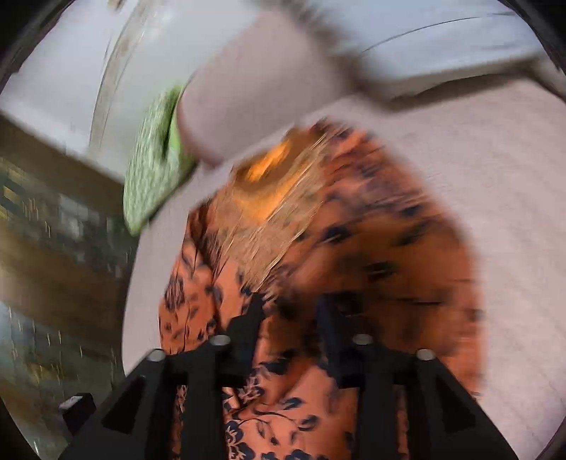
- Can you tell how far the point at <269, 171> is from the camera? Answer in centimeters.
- Somewhere near 30.1 centimeters.
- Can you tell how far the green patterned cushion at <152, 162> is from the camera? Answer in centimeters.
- Somewhere near 51.5 centimeters.
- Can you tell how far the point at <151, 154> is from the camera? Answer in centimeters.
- Somewhere near 50.9 centimeters.
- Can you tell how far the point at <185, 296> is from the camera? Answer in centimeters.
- Somewhere near 30.8 centimeters.
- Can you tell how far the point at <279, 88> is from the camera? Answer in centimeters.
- Somewhere near 33.3 centimeters.
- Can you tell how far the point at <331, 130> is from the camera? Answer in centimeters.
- Somewhere near 23.7 centimeters.
